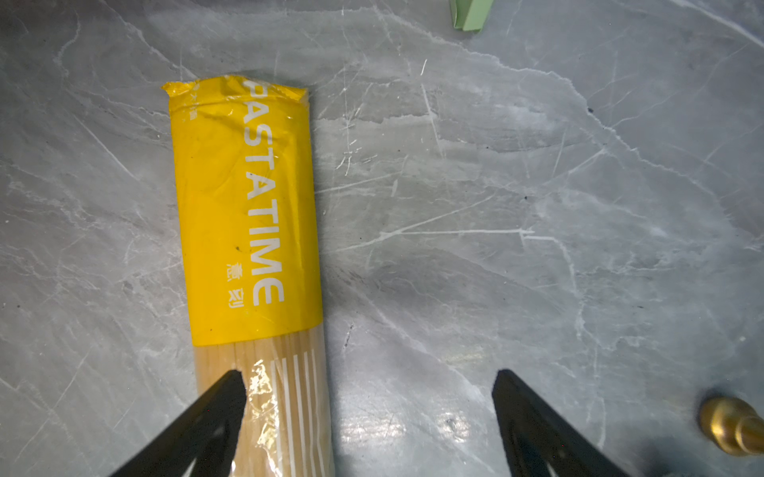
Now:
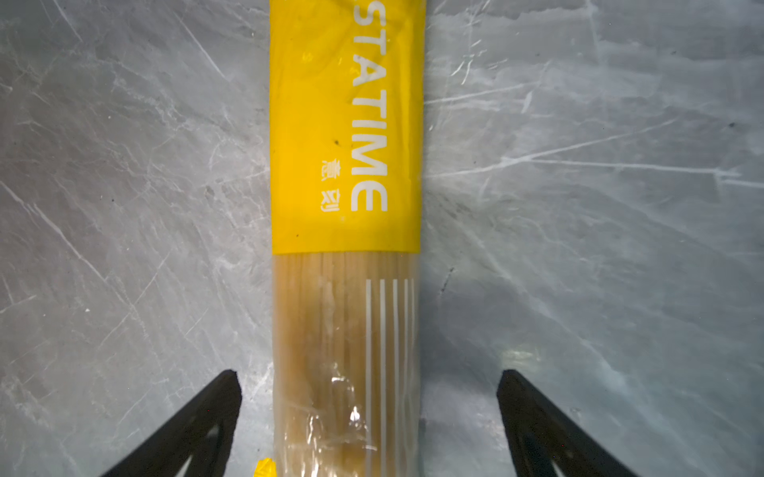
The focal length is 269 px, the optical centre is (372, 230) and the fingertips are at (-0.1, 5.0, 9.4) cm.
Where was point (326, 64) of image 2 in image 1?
[223, 181]
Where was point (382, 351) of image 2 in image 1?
[288, 416]
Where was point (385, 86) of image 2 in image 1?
[275, 195]
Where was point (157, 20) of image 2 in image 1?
[55, 122]
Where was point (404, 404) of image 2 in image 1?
[312, 453]
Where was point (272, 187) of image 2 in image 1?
[187, 285]
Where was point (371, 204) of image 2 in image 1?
[270, 298]
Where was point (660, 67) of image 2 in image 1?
[480, 158]
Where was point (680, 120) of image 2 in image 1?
[495, 196]
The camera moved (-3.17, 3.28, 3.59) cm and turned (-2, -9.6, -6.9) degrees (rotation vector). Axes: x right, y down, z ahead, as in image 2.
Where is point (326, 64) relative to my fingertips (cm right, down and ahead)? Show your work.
In image 1: (223, 181)
Lens distortion: small
With the camera's turn undone = (223, 181) rotated by (2, 9.6, 6.9) degrees = (283, 161)
Parallax in y = 161 - 64 = 97 px
Pixels from centre = 161 - 230 = -69 px
Depth = (focal length * move down - pixels from centre * move ahead) / parallax = (269 * 3.28 - (-69) * 3.59) / 97 = (882.32 - (-247.71)) / 97 = 1130.03 / 97 = 11.6 cm
Right of the camera ~ -2.0 cm
Down from the camera ~ -6.7 cm
From the fingertips = (right, down, depth) - fingertips = (-2.0, -6.7, 11.6) - (-0.1, 5.0, 9.4) = (-1.9, -11.7, 2.2) cm
Would closing now pinch that exact spot? no
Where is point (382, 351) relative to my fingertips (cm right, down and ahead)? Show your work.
In image 1: (288, 416)
Lens distortion: small
With the camera's turn undone = (288, 416) rotated by (2, 9.6, 6.9) degrees = (317, 387)
Parallax in x = 317 - 382 = -65 px
Pixels from centre = 317 - 372 = -55 px
Depth = (focal length * move right - pixels from centre * move ahead) / parallax = (269 * (-3.17) - (-55) * 3.59) / (-65) = (-852.73 - (-197.45)) / (-65) = -655.28 / (-65) = 10.1 cm
Right of the camera ~ 0.4 cm
Down from the camera ~ 4.3 cm
From the fingertips = (right, down, depth) - fingertips = (0.4, 4.3, 10.1) - (-0.1, 5.0, 9.4) = (0.5, -0.7, 0.7) cm
Would closing now pinch that exact spot? maybe
